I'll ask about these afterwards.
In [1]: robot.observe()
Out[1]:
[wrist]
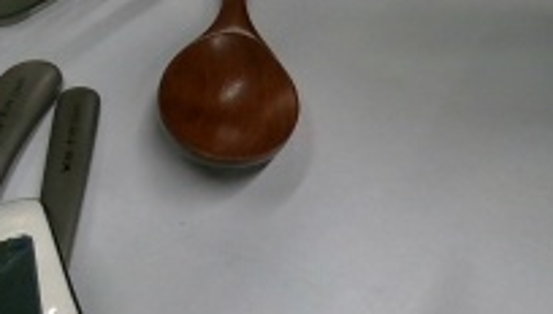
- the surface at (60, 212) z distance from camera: 15.3 cm.
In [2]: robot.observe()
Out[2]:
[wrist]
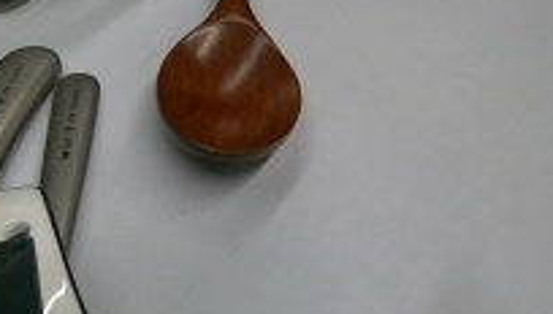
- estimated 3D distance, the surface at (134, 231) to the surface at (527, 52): 16.4 cm.
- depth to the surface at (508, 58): 22.5 cm.
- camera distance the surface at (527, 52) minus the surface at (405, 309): 8.4 cm.
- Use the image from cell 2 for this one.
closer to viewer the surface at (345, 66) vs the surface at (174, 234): The surface at (174, 234).
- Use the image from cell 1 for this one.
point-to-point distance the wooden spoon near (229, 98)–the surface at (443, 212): 7.1 cm.
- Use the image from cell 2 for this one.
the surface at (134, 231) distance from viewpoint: 15.2 cm.
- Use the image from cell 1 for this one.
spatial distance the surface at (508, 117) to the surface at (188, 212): 11.9 cm.
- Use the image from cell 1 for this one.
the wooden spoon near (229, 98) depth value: 17.4 cm.
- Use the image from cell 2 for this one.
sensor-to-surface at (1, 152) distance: 15.9 cm.
